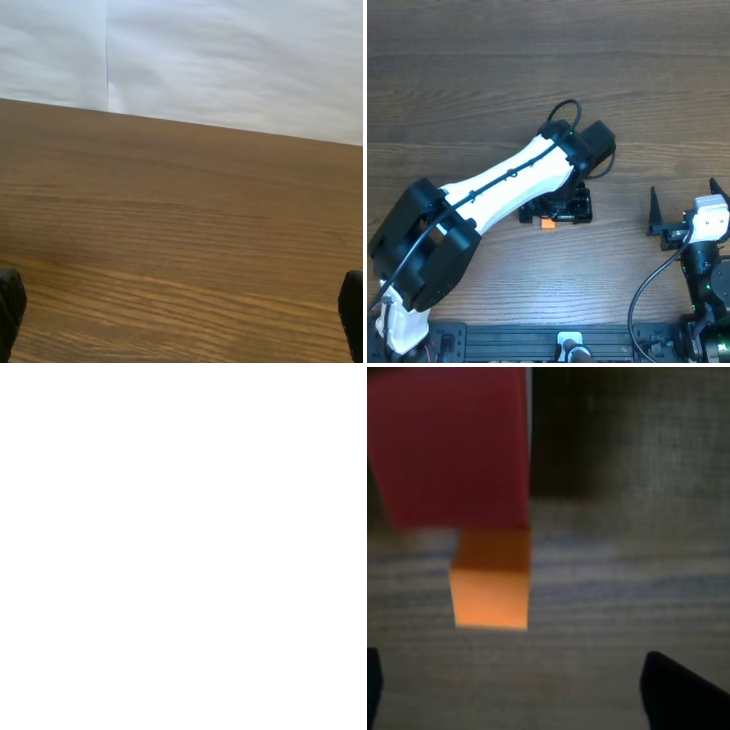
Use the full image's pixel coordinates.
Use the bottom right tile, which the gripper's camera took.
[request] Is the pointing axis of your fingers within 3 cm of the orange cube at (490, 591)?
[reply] yes
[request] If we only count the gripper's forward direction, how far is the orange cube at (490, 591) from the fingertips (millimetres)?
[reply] 14 mm
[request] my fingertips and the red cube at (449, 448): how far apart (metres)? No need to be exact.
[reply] 0.07 m
